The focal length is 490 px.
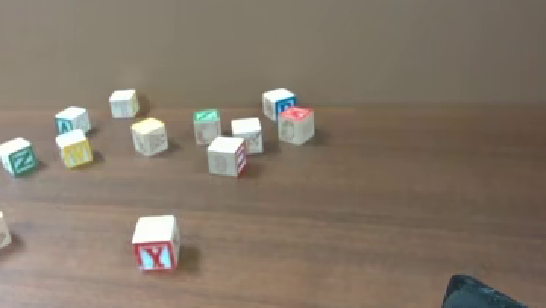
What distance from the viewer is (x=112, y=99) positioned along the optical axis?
2.071ft

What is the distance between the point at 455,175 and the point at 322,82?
0.208 m

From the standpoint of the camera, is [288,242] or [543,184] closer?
[288,242]

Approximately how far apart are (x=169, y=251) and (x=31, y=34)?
1.445 feet

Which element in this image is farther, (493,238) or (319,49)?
(319,49)

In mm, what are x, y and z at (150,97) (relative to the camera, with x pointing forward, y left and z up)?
(668, 171, 78)

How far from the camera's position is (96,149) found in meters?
0.574

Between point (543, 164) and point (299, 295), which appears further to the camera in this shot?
point (543, 164)

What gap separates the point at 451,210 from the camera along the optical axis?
0.438m

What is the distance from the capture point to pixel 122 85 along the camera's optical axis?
664 mm

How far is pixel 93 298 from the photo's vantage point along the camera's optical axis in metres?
0.361

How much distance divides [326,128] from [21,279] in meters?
0.358

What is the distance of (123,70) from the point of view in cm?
65.0

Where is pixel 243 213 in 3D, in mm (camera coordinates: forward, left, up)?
(449, 28, -52)

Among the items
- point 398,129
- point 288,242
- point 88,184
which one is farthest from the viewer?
point 398,129

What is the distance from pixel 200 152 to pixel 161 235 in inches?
7.36

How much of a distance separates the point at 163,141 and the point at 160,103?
13.2cm

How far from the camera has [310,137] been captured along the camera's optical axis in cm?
56.1

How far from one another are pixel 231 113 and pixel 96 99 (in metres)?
0.206

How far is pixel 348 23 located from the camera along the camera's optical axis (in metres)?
0.583

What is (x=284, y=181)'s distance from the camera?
1.611 ft

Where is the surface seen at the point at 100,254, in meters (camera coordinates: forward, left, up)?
(0.405, 0.145, -0.084)

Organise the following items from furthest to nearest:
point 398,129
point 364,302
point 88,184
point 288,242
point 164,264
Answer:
point 398,129, point 88,184, point 288,242, point 164,264, point 364,302
